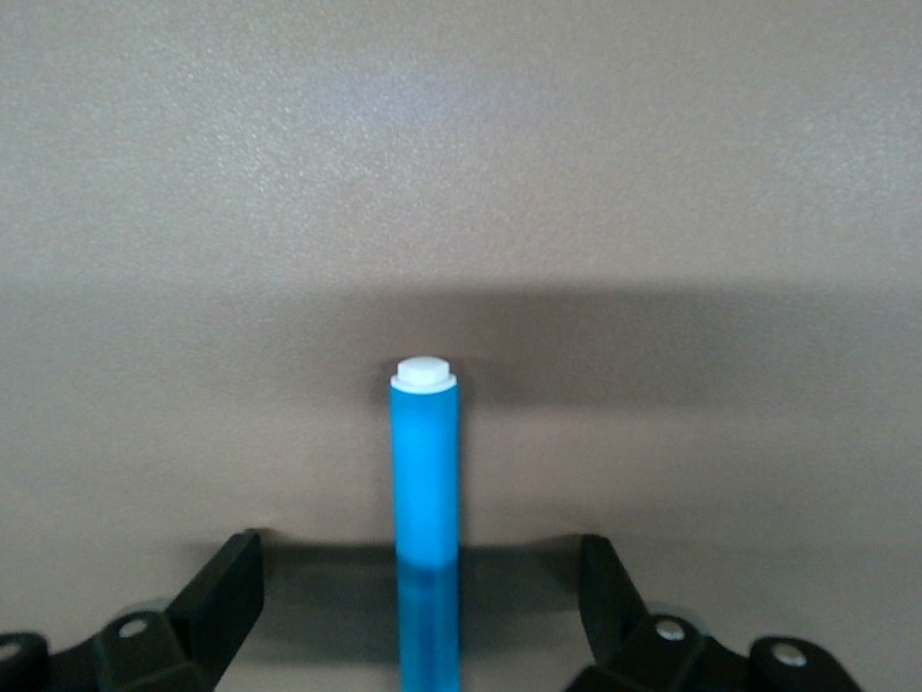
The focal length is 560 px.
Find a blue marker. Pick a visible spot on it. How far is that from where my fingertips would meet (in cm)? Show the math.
Where the fingertips would meet: at (427, 551), depth ≈ 16.4 cm
Blue marker: at (424, 385), depth ≈ 12.6 cm
Forward = object depth − fingertip depth = 12.6 − 16.4 = -3.8 cm
Right of the fingertips ≈ 0.2 cm
Down from the fingertips ≈ -5.1 cm
Total distance = √(forward² + right² + down²) = √((-3.8)² + 0.2² + (-5.1)²) = 6.4 cm
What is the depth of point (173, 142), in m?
0.129
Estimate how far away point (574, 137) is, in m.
0.126
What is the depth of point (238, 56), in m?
0.125
